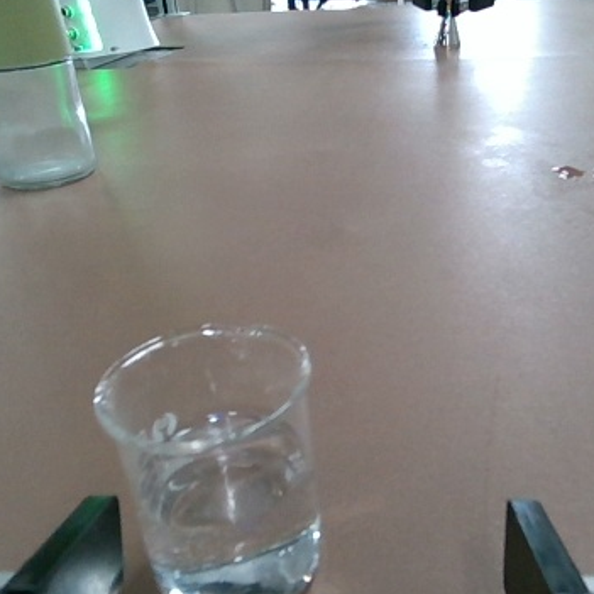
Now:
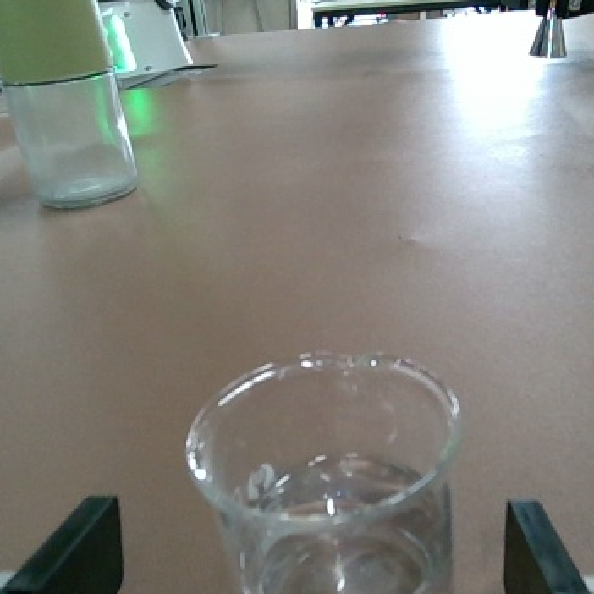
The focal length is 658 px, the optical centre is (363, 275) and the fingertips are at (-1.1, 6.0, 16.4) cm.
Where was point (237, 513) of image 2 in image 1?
[140, 449]
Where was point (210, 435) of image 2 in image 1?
[116, 388]
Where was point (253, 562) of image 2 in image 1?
[153, 490]
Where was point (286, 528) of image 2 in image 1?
[180, 460]
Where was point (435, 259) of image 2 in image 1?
[362, 246]
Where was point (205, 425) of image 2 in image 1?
[112, 380]
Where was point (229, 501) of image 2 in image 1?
[133, 440]
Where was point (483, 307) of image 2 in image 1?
[405, 294]
